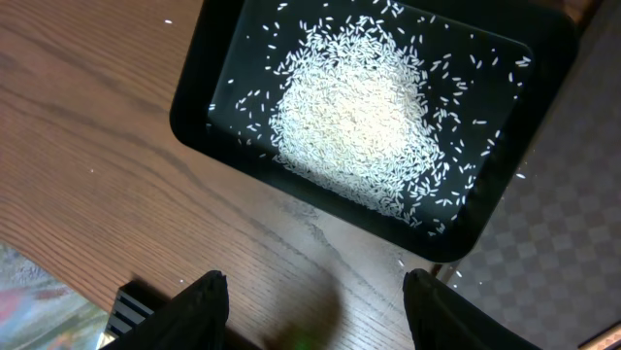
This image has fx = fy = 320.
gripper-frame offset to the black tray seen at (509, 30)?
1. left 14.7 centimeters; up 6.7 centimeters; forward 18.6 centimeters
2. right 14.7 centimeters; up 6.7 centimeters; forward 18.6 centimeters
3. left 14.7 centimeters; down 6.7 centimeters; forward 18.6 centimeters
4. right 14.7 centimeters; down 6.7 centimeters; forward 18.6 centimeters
2
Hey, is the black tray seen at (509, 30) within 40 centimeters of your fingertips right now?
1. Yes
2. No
1
